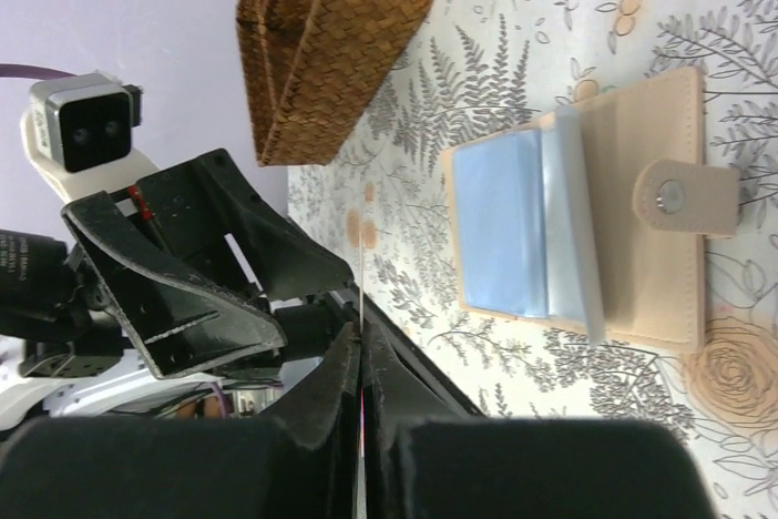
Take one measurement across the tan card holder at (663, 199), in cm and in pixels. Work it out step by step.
Real size: about 10.4 cm
Edge pixels: (648, 80), (686, 350)
Size in pixels = sqrt((686 - 648)^2 + (350 - 80)^2) = 273 px
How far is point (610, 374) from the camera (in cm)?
21.6
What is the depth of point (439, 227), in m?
0.337
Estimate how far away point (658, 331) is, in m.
0.185
